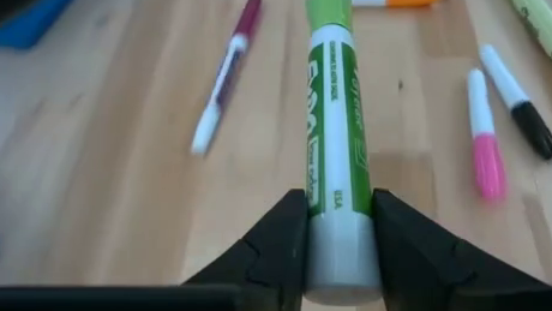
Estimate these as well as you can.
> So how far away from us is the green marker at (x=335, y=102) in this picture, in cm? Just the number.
11.1
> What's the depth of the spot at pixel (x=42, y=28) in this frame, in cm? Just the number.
30.1
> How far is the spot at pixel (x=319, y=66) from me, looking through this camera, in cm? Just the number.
12.2
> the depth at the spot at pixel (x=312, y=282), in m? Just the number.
0.086
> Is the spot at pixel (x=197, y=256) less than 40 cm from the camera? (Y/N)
Y.
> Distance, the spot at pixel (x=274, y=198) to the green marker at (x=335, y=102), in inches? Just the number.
4.4
